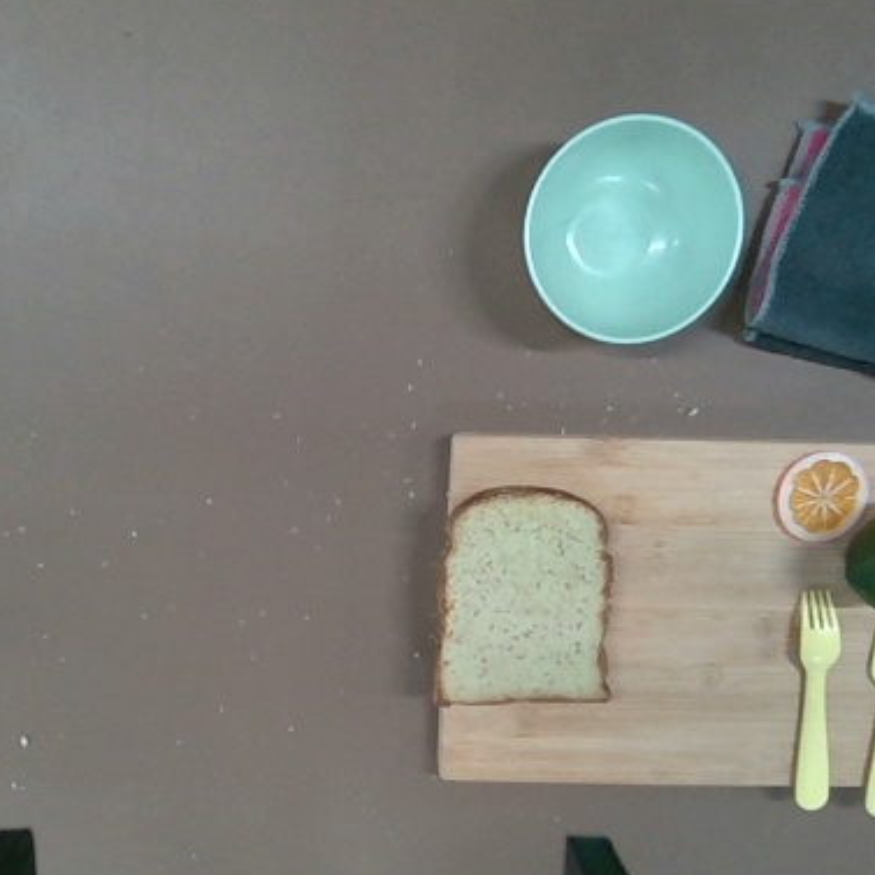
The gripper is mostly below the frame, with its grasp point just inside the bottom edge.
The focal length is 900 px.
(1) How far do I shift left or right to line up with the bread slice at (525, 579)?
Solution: Roughly 0.114 m to the right for the bread slice at (525, 579).
